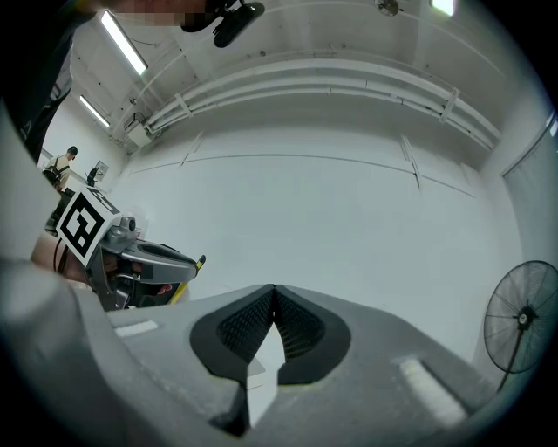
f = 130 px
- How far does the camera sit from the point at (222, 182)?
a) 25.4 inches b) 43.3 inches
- b
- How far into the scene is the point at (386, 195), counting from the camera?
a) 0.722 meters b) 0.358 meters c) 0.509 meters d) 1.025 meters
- a
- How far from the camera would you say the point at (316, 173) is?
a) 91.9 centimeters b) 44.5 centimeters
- a
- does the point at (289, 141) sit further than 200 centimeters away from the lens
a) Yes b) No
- b
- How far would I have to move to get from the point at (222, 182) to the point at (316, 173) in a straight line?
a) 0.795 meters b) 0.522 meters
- a
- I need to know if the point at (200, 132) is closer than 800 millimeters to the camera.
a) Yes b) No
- b
